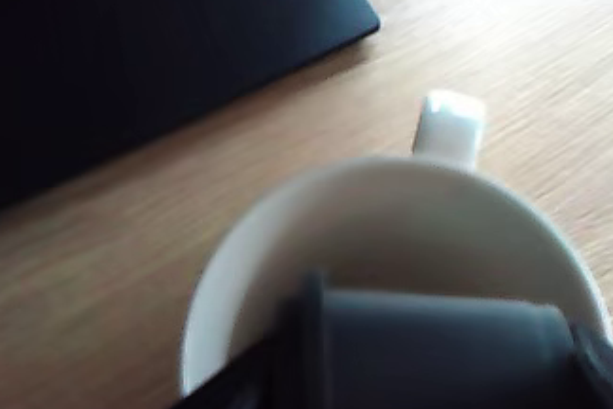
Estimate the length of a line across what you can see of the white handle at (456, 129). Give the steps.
True size ≈ 1.4 cm
Edges: (418, 120), (481, 136)
Apparent size = √((481 − 418)² + (136 − 120)²) = 65 px
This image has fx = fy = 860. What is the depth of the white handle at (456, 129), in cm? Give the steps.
Distance from the camera = focal length × true size / apparent size = 860 × 1.4 / 65 = 18.5 cm
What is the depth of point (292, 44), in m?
0.27
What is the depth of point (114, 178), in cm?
25.2
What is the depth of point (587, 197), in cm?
26.0
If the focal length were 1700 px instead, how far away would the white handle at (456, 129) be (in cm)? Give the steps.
Distance from the camera = focal length × true size / apparent size = 1700 × 1.4 / 65 = 36.6 cm
